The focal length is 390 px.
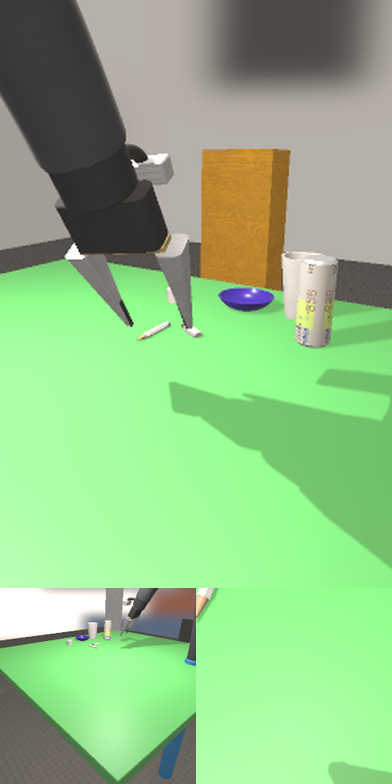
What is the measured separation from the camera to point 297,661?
10.49 inches

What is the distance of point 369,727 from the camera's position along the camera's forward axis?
0.25 metres

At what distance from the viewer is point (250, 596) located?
28.5 centimetres

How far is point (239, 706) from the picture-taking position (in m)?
0.26
